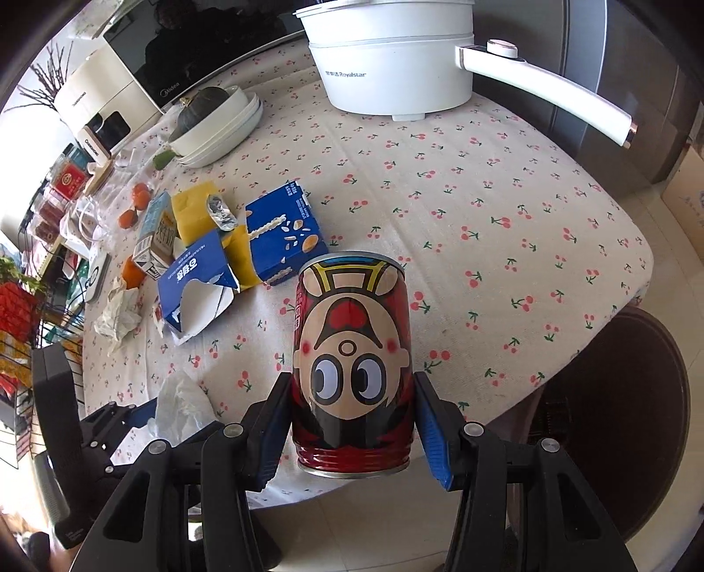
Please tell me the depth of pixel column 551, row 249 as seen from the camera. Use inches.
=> Around 6.9 inches
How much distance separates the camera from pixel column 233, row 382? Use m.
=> Around 0.207 metres
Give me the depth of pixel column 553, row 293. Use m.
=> Around 0.162 metres
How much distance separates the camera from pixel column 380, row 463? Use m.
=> Around 0.088 metres
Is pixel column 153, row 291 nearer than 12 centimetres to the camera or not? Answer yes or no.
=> No
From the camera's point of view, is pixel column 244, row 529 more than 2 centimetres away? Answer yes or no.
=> Yes
